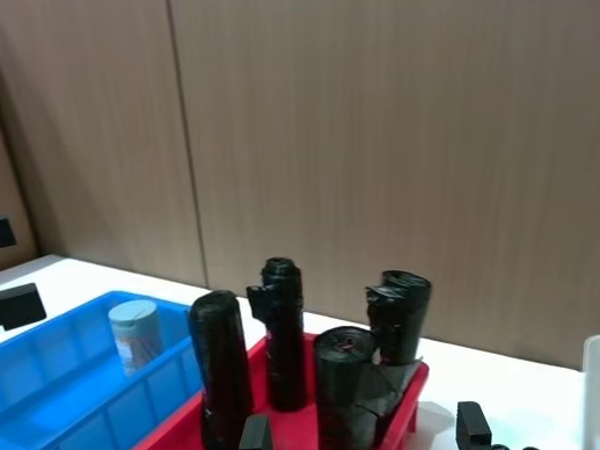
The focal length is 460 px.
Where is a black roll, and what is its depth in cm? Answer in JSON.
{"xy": [214, 324], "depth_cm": 34.0}
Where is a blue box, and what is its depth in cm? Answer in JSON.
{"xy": [63, 379], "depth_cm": 51.3}
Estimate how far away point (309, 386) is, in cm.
49.4
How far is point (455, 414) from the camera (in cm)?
48.0
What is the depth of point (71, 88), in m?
0.698
